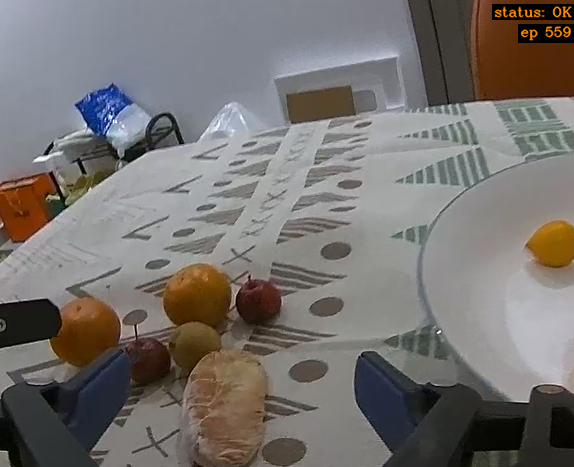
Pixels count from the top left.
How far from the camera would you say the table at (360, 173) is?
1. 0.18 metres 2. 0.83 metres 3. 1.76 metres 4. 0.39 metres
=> 4. 0.39 metres
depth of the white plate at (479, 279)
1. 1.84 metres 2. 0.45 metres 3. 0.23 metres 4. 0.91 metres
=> 3. 0.23 metres
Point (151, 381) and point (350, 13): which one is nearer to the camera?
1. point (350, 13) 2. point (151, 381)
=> 2. point (151, 381)
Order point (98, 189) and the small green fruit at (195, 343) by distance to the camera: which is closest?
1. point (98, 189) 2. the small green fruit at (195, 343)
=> 2. the small green fruit at (195, 343)
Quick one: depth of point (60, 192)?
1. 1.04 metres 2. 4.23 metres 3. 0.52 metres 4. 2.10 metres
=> 4. 2.10 metres
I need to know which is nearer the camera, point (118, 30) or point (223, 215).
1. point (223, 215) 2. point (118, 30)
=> 1. point (223, 215)
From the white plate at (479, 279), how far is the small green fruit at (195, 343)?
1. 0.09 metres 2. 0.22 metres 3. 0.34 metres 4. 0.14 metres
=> 4. 0.14 metres
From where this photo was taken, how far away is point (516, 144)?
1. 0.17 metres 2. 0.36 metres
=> 2. 0.36 metres
